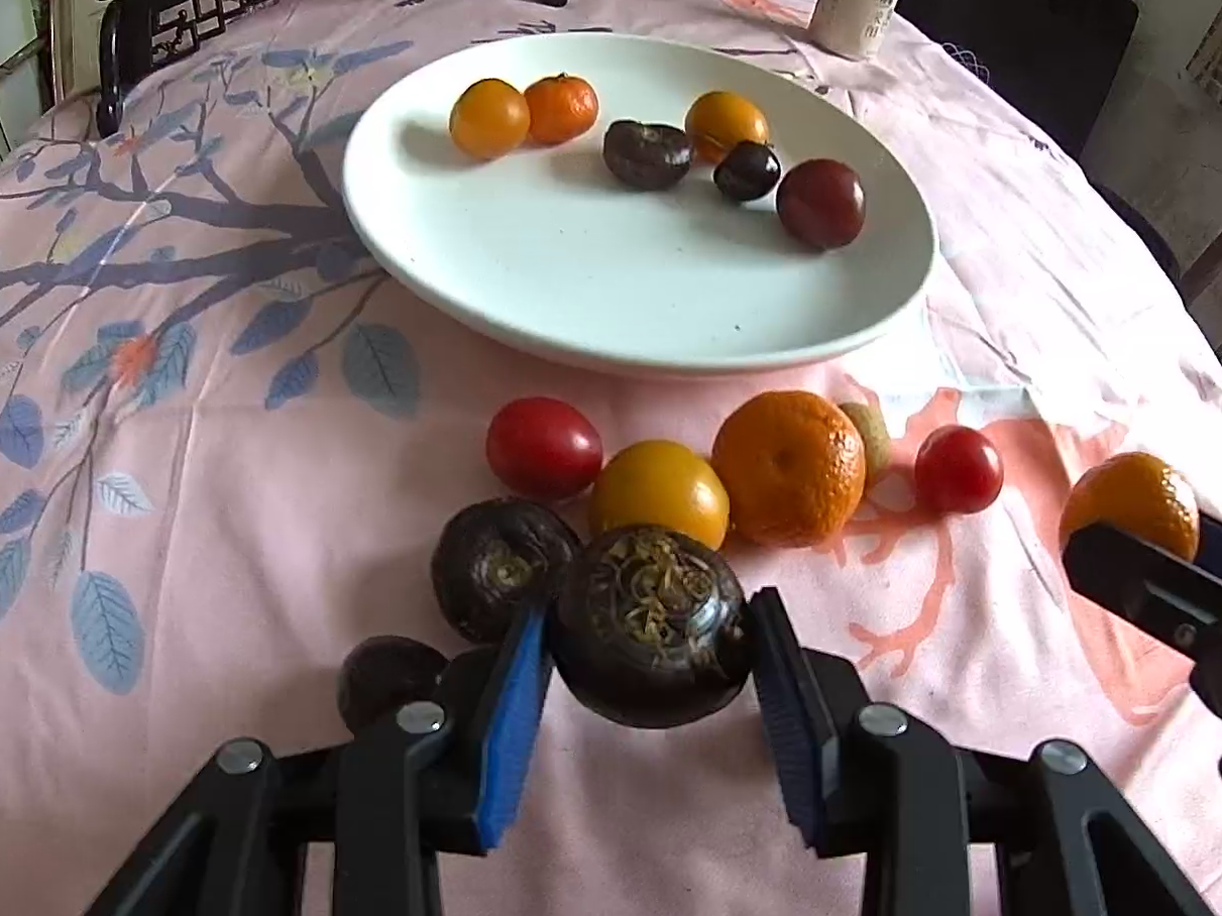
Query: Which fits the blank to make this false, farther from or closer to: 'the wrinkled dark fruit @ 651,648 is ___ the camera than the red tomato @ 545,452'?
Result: farther from
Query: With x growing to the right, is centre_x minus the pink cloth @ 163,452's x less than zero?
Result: no
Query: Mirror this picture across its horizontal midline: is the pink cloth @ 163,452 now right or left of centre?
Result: left
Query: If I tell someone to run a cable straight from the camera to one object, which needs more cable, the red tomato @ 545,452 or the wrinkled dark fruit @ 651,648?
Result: the red tomato
